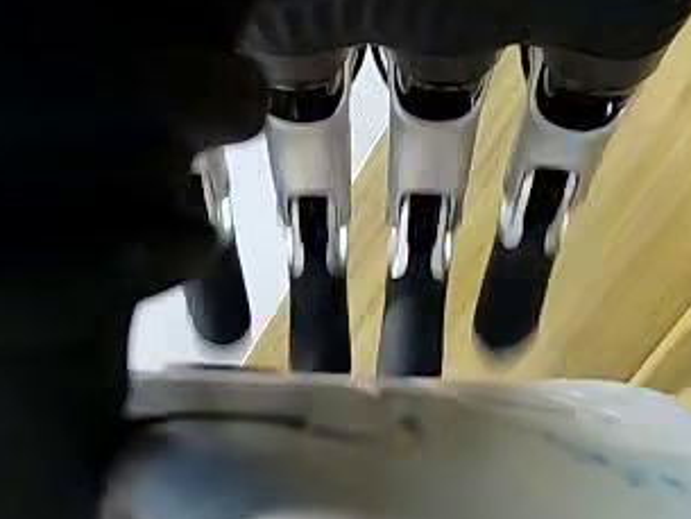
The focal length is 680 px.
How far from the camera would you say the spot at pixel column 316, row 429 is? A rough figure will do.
7 cm

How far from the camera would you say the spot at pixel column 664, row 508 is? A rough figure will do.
7 cm

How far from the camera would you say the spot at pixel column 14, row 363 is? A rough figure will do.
5 cm

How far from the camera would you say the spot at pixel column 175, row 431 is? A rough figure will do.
7 cm

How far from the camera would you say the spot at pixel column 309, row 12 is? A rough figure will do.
7 cm

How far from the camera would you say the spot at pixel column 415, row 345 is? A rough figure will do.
15 cm

